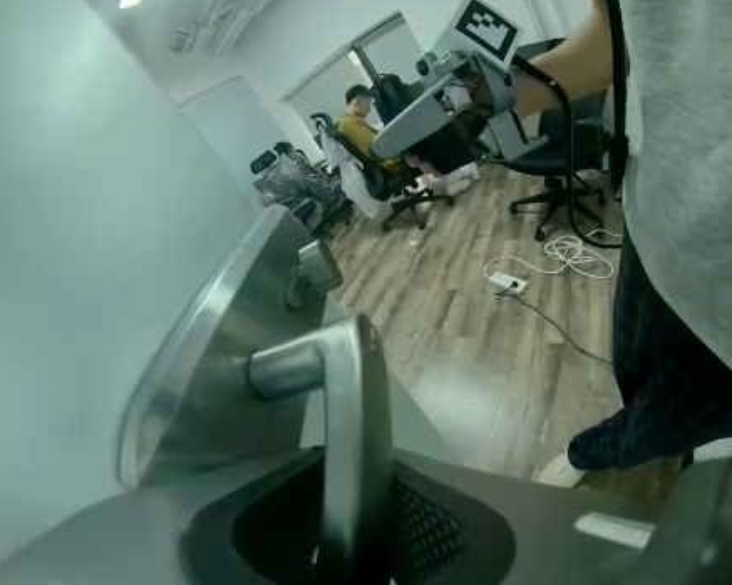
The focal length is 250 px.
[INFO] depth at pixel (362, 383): 8 cm
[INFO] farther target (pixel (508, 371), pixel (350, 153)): Pixel (350, 153)
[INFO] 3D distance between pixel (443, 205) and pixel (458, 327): 124 cm
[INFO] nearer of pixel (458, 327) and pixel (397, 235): Pixel (458, 327)
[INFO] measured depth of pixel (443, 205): 204 cm
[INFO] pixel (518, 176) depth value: 183 cm
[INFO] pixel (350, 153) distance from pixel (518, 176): 134 cm
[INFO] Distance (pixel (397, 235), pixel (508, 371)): 141 cm
